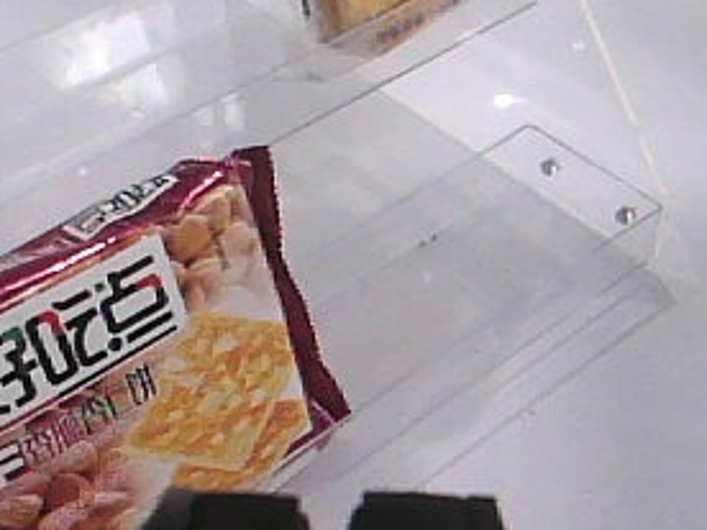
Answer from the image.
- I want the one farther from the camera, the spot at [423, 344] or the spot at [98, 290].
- The spot at [423, 344]
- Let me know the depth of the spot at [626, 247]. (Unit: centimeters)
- 56.4 cm
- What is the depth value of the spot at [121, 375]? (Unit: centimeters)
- 39.3 cm
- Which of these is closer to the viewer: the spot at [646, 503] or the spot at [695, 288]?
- The spot at [646, 503]
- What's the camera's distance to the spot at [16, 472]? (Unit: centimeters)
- 38.0 cm
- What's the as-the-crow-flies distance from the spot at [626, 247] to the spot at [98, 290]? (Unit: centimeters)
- 27.1 cm
